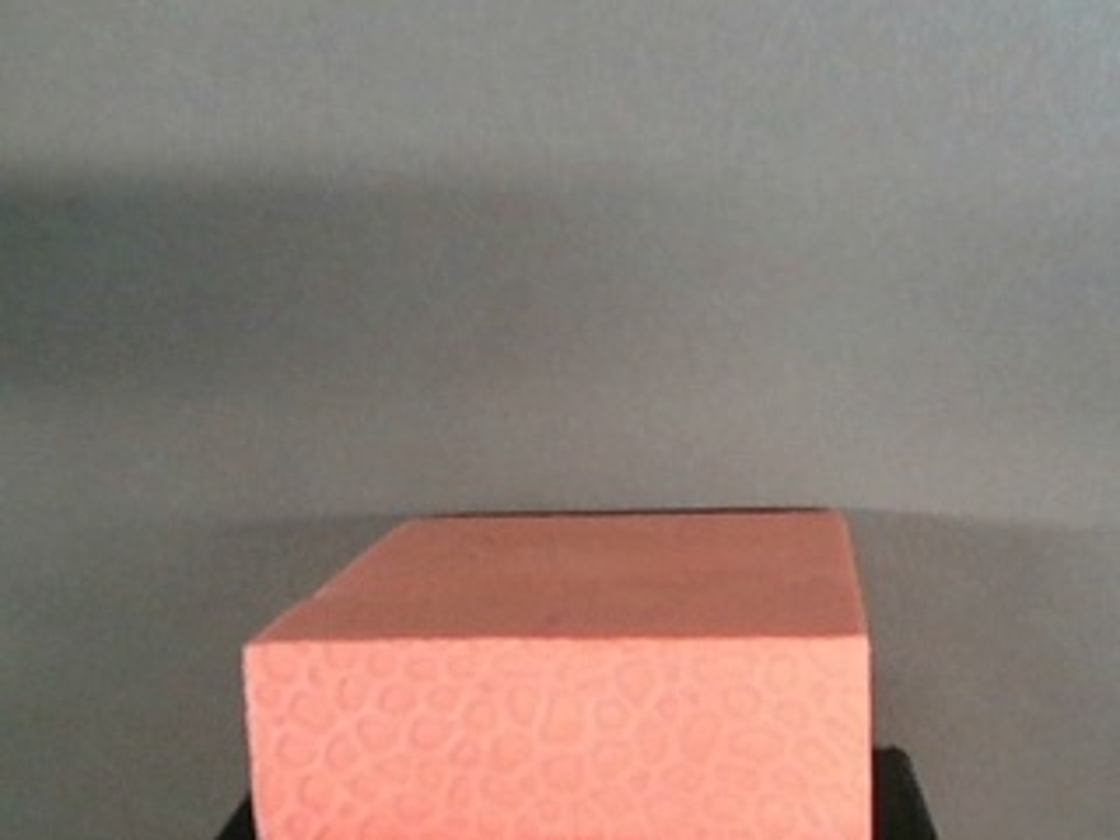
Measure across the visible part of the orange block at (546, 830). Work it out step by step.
Real size ≈ 5.9 cm
Opposite edges: (259, 835), (868, 826)
Apparent size = √((868 − 259)² + (835 − 826)²) = 609 px
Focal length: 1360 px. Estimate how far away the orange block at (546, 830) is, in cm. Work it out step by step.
Distance from the camera = focal length × real size / apparent size = 1360 × 5.9 / 609 = 13.2 cm
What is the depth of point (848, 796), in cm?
11.8
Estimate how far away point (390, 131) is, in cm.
17.8
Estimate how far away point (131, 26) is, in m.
0.177
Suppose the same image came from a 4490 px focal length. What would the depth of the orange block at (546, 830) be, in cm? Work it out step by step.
Distance from the camera = focal length × real size / apparent size = 4490 × 5.9 / 609 = 43.5 cm
